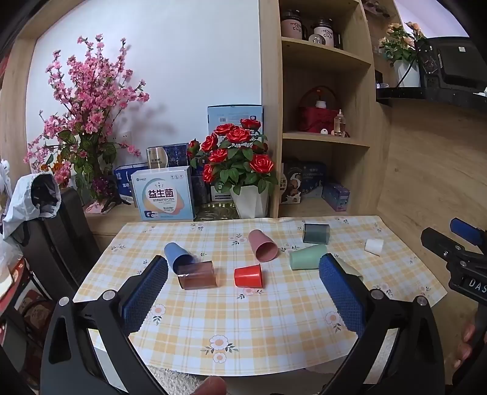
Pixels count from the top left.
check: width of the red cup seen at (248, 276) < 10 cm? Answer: Yes.
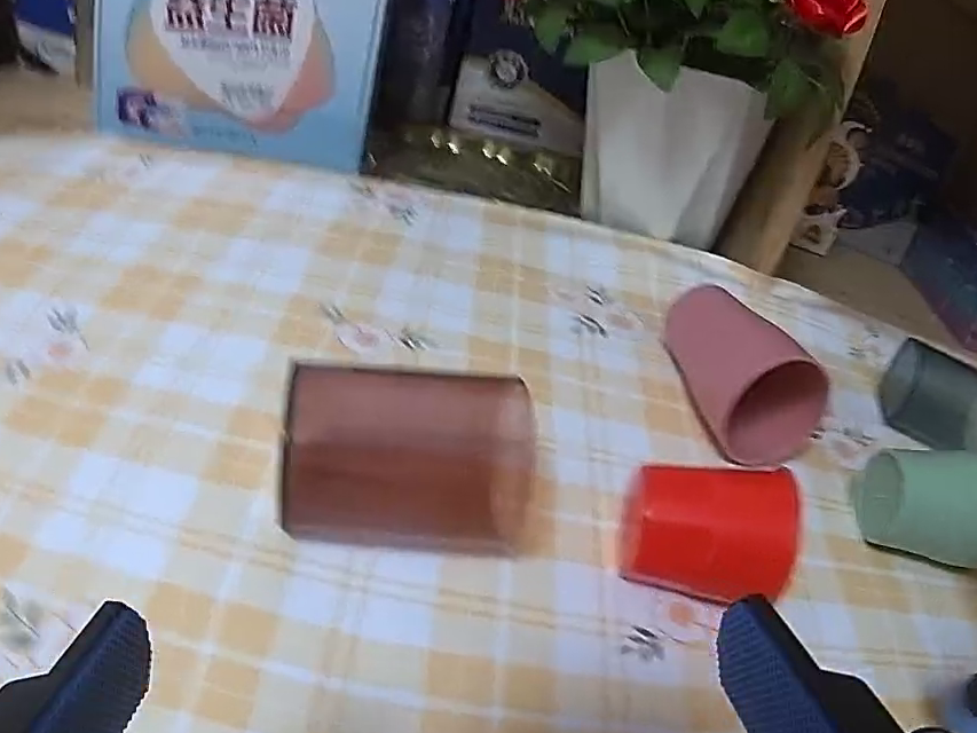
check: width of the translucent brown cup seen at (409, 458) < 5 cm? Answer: No.
